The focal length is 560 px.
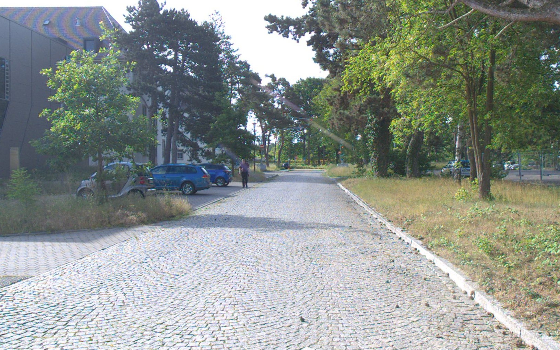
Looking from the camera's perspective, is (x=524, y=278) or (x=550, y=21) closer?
(x=524, y=278)

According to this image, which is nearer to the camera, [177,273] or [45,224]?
[177,273]

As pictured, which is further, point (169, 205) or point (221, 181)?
point (221, 181)

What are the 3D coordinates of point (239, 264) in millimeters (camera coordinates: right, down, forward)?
(-611, 1296, 8519)

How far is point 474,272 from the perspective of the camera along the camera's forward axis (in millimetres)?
7307

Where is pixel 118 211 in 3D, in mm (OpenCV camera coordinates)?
(-4201, 911, 14717)

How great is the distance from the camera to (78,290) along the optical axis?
22.7ft

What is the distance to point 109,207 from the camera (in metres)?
15.1

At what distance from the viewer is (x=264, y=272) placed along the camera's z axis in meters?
7.80

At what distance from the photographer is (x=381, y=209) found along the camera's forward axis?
1664 centimetres

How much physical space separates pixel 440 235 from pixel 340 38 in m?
5.25

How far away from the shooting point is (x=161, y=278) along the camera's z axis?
7472mm

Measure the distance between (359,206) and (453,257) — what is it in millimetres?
12227

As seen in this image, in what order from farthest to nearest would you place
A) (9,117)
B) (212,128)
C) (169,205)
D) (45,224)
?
(212,128), (9,117), (169,205), (45,224)

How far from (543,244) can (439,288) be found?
2150 mm

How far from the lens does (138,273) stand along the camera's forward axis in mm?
7875

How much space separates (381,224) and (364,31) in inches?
185

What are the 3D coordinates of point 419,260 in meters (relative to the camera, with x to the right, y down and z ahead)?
(2.21, 1.29, 8.77)

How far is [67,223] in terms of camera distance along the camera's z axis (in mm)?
13327

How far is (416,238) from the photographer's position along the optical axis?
1075 centimetres

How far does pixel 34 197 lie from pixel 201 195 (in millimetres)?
14881

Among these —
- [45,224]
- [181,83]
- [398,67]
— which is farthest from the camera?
[181,83]

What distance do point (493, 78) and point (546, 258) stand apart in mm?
10258
